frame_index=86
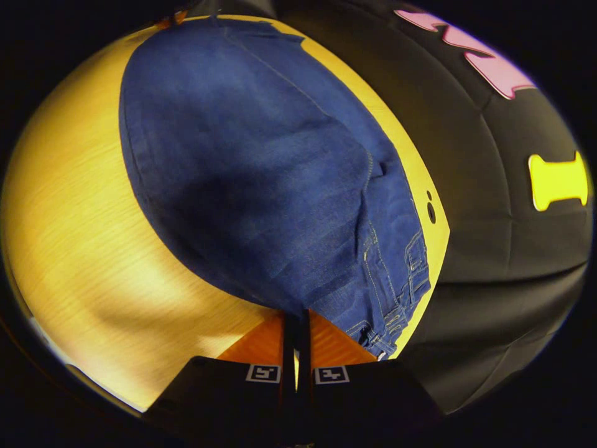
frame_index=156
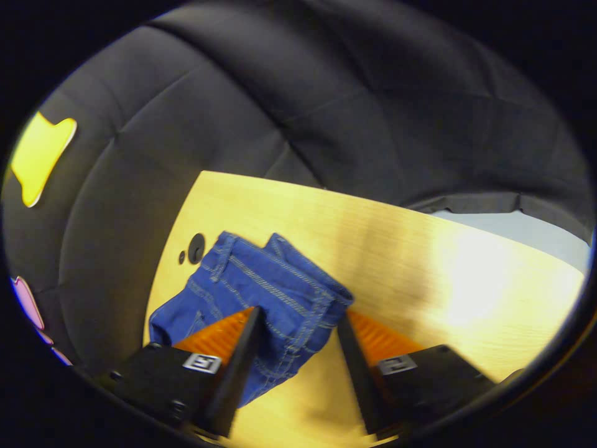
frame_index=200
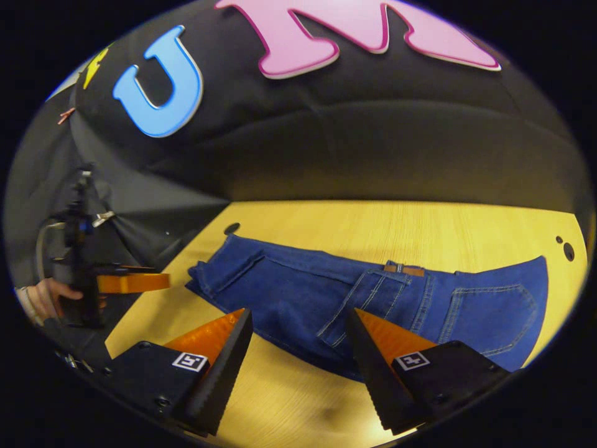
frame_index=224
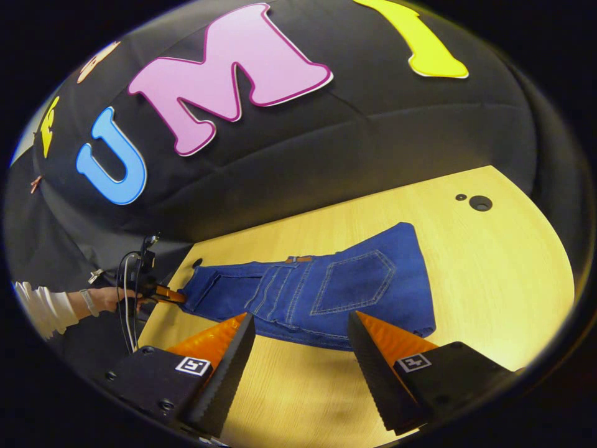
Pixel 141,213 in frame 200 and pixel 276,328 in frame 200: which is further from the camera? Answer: pixel 141,213 in frame 200
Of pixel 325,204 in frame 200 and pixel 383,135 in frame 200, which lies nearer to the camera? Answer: pixel 383,135 in frame 200
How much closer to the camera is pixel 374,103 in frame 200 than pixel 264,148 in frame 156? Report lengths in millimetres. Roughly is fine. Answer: 244
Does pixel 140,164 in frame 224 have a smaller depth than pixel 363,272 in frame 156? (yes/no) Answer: no
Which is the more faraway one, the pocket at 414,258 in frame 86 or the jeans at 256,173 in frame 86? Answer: pocket
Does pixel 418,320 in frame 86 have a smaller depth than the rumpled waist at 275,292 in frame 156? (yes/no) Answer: no
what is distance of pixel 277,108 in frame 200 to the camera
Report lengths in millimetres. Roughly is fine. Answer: 284
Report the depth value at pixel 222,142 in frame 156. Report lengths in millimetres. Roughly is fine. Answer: 384
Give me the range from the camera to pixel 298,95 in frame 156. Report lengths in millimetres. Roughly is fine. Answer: 352
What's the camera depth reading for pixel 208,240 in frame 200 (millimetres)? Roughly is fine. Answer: 583
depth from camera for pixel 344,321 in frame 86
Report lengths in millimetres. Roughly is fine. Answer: 151
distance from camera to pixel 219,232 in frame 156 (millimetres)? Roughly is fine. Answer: 242
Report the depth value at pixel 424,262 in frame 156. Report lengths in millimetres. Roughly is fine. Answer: 113
